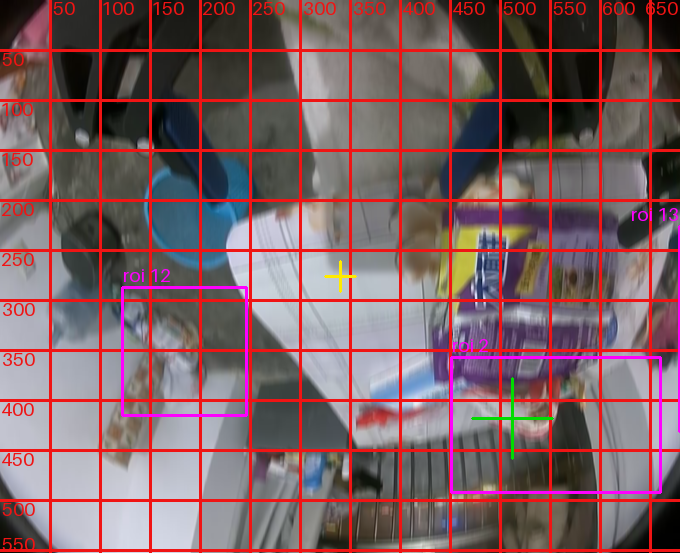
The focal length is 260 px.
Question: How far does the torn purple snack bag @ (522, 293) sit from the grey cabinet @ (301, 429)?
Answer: 1109 mm

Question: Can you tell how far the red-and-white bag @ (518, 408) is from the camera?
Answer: 238 mm

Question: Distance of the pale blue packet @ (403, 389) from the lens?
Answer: 294 mm

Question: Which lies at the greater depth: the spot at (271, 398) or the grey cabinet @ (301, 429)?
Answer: the spot at (271, 398)

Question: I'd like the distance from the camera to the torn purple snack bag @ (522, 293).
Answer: 185 mm

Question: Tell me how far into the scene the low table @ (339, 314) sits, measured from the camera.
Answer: 248 mm

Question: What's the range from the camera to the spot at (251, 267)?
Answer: 221 mm

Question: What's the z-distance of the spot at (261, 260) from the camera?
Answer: 216 mm

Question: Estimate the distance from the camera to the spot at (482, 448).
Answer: 1640 mm

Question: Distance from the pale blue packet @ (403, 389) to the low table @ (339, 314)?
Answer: 140 mm

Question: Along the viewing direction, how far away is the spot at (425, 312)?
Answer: 238 mm

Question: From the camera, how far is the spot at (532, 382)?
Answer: 220 mm

